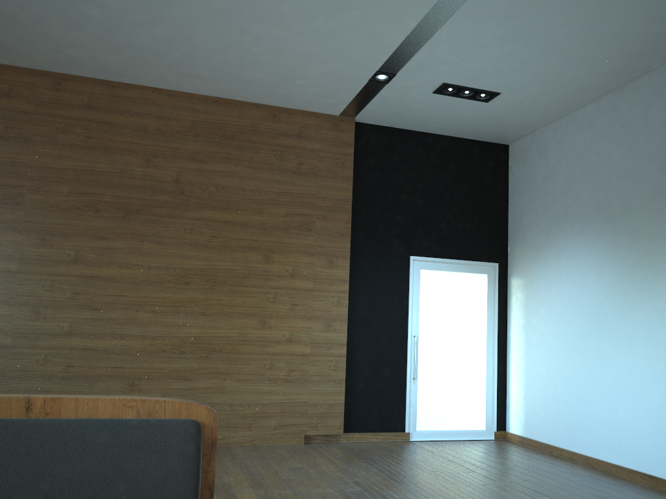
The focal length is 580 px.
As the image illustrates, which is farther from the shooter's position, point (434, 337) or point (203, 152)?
point (434, 337)

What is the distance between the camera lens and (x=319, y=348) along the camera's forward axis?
6358 millimetres

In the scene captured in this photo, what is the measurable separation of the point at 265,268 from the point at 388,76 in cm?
235

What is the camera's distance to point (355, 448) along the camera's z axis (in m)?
6.11

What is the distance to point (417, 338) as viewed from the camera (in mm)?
6818

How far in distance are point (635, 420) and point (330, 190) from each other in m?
3.82

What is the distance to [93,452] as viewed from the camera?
65 cm

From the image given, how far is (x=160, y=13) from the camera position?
463cm

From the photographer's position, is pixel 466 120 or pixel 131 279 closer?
pixel 131 279

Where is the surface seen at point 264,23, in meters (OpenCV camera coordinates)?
(-0.56, -2.07, 4.73)

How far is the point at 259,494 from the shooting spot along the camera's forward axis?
425cm

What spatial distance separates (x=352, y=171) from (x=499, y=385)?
317 centimetres

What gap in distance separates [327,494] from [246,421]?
1946mm

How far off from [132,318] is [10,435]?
5452 millimetres

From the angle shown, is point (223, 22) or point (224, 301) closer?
point (223, 22)

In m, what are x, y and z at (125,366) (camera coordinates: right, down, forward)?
(-2.07, 0.90, 5.76)

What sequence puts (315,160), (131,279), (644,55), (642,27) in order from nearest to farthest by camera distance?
(642,27), (644,55), (131,279), (315,160)

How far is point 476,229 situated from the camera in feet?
23.5

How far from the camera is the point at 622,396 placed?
5357 mm

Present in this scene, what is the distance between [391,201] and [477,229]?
3.89 ft

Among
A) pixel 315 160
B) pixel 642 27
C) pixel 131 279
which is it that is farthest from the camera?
pixel 315 160

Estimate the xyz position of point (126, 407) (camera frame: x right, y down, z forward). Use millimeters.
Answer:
(-242, 154, 676)

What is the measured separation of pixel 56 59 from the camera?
552 centimetres
